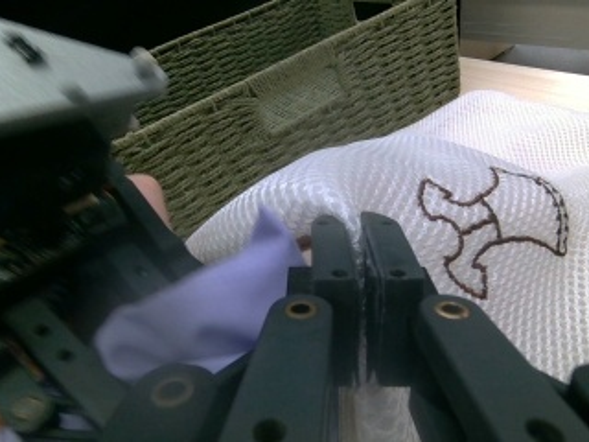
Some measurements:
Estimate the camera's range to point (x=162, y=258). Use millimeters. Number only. 141
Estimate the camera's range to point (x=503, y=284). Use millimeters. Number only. 165
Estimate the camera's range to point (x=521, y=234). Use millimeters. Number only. 166
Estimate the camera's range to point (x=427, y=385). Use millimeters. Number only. 68
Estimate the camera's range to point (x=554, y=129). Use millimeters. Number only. 311
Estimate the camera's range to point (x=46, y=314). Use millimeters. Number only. 117
